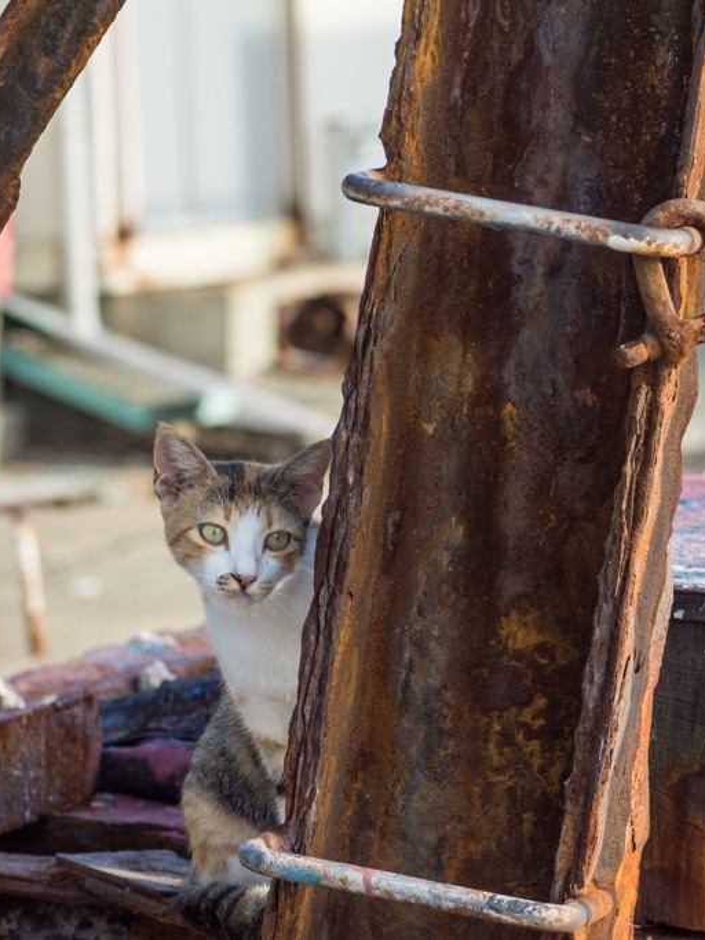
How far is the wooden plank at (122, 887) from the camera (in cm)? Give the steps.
Edges: (57, 863), (189, 868)
Actual size ≈ 19.1 cm
Size in the image = √((189 - 57)² + (868 - 863)²) = 132 px
Focal length ≈ 1570 px
Depth = focal length · actual size / size in the image = 1570 · 19.1 / 132 = 227.2 cm
